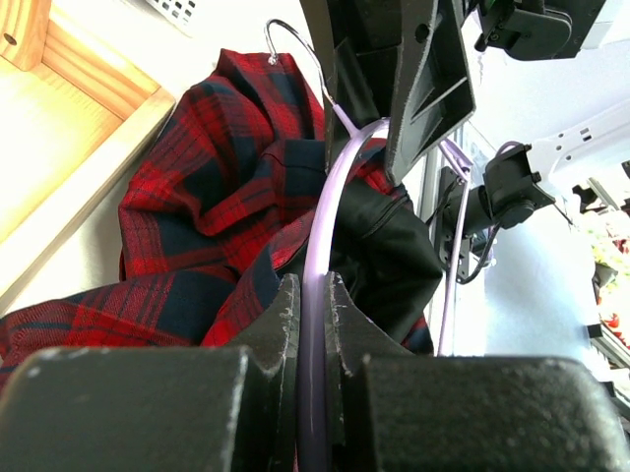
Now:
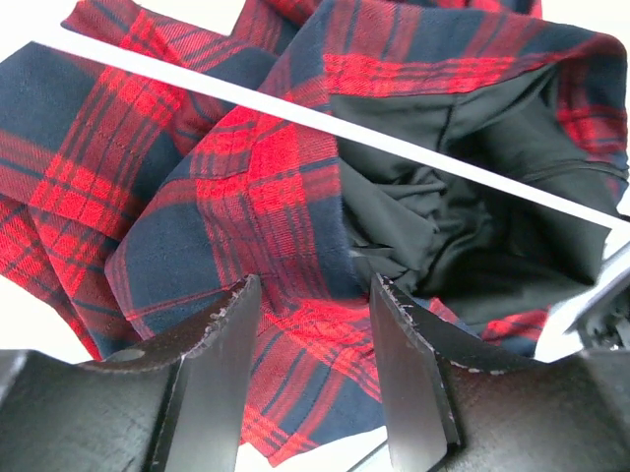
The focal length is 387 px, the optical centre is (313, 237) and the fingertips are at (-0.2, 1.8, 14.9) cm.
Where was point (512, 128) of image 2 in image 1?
[346, 202]
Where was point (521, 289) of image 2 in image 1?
[411, 304]
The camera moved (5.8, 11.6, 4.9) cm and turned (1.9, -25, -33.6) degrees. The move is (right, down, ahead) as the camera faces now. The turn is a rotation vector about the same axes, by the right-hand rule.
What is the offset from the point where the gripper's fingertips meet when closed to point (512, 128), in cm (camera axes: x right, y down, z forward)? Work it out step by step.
Match in image 1: (346, 202)
Lens distortion: small
With the camera's turn undone = (346, 202) rotated by (-1.9, 25, 33.6) degrees = (537, 292)
Disparity in y = 292 - 128 = 164 px
Pixels from centre = 292 - 237 = 55 px
Depth = (focal length · move down - pixels from centre · move ahead) / disparity = (387 · 11.6 - 55 · 4.9) / 164 = (4489.2 - 269.5) / 164 = 4219.7 / 164 = 25.7 cm
Right of the camera ≈ 13.4 cm
Down from the camera ≈ -7.3 cm
Offset = (right, down, depth) - fingertips = (13.4, -7.3, 25.7) - (-0.2, 1.8, 14.9) = (13.6, -9.1, 10.8) cm
Between the fingers? no
